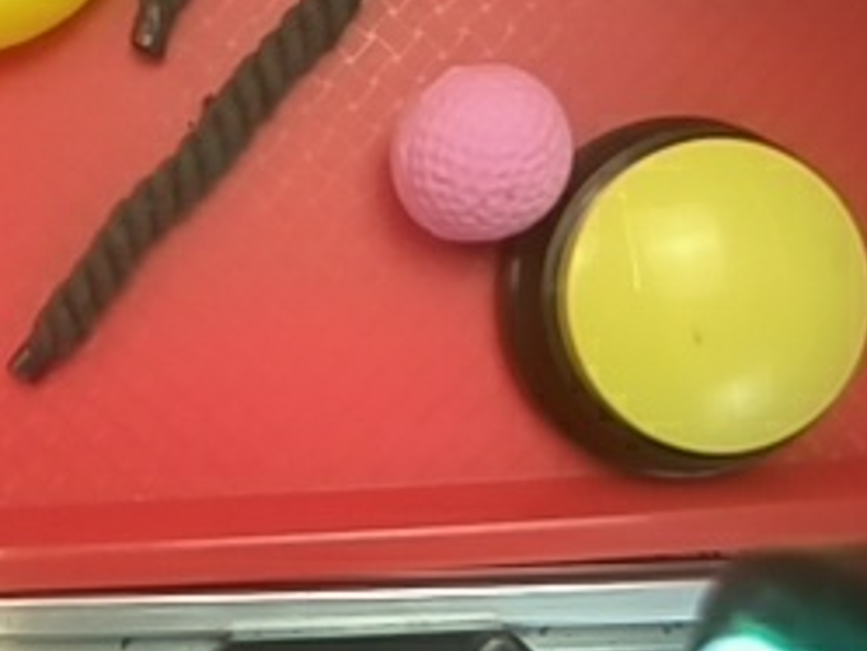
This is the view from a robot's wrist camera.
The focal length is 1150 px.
[request] Would the pink ball be narrow enough to fit between fingers spread 30 millimetres apart?
A: No
B: Yes
[reply] A
[request] Consider the yellow button. Is the pink ball to its right or its left in the image?
A: right
B: left
[reply] B
[request] To put the pink ball at the yellow button, which way in the frame must it move? Pick up or down.
A: down
B: up
[reply] A
